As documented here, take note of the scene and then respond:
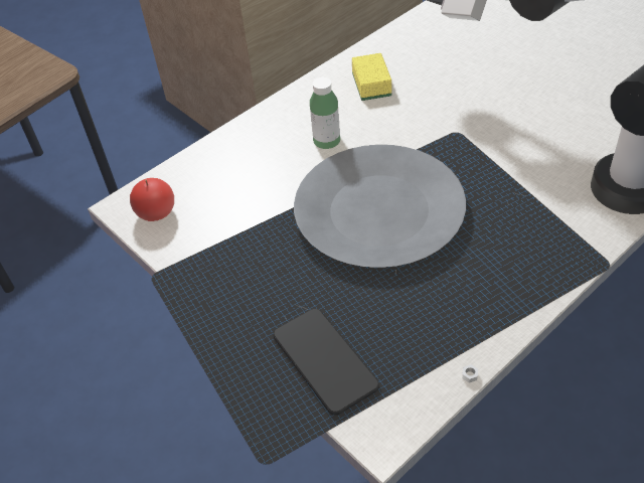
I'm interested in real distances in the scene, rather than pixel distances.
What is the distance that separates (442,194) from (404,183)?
6.8 cm

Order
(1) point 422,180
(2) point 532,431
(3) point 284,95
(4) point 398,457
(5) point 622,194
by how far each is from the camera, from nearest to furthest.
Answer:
(4) point 398,457, (5) point 622,194, (1) point 422,180, (3) point 284,95, (2) point 532,431

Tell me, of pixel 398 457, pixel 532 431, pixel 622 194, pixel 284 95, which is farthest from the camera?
pixel 532 431

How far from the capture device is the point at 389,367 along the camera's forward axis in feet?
3.436

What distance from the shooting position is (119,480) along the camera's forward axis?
67.05 inches

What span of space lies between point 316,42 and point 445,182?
103.0 centimetres

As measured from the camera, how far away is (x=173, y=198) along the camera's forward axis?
124.3 cm

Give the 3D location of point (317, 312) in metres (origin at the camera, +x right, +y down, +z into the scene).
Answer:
(-0.006, 0.099, 1.106)

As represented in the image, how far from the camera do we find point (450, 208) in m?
1.212

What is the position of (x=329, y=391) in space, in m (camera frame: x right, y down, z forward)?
(0.010, 0.194, 1.020)

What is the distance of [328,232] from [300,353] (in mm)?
220

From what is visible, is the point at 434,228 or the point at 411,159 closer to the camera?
the point at 434,228

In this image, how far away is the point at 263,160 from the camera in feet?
4.390

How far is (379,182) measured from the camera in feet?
4.186

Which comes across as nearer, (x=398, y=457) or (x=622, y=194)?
(x=398, y=457)

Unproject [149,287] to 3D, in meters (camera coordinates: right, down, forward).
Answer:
(-0.449, 0.119, 2.058)

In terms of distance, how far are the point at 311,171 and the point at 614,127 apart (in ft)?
1.698

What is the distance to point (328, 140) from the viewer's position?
4.371 feet

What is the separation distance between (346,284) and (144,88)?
1.713 metres

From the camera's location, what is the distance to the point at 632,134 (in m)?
1.122

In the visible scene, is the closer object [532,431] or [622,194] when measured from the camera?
[622,194]

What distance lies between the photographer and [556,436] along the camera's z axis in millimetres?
1700

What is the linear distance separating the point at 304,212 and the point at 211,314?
22.0 centimetres
